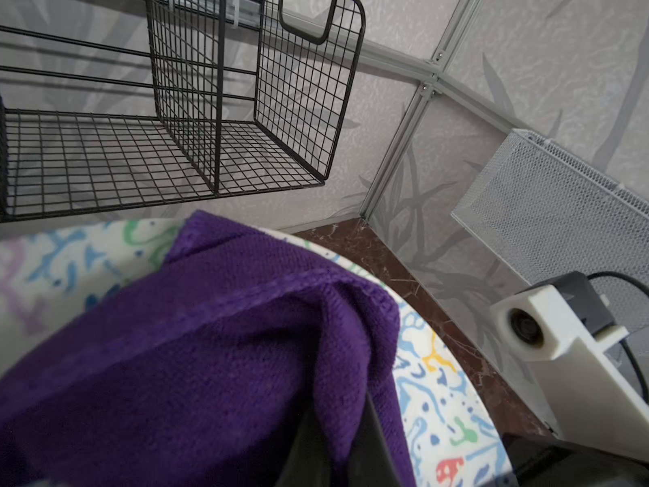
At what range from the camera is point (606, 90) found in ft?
1.377

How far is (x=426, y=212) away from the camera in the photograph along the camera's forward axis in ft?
2.343

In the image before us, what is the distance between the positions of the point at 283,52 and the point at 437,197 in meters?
0.477

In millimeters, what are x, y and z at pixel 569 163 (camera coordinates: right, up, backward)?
(426, 130, -449)

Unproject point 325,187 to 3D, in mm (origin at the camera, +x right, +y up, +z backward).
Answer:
(5, 132, -690)

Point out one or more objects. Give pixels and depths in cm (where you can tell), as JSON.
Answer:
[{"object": "cloth", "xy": [203, 358]}, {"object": "plate", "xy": [435, 379], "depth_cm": 11.5}]

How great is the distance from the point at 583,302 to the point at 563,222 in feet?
1.535

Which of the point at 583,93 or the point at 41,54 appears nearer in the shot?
the point at 41,54

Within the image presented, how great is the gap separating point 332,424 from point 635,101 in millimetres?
639

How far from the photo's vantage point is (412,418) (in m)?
0.109

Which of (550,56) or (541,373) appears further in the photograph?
(550,56)

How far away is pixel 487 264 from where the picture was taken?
0.622 m

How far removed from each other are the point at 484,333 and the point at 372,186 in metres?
0.467

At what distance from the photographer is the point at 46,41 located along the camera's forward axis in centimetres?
27.9

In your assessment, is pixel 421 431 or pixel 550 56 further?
pixel 550 56

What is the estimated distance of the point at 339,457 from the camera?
0.202ft

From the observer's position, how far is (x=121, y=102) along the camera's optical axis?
0.351 m

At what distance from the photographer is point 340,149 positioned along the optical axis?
0.631 meters
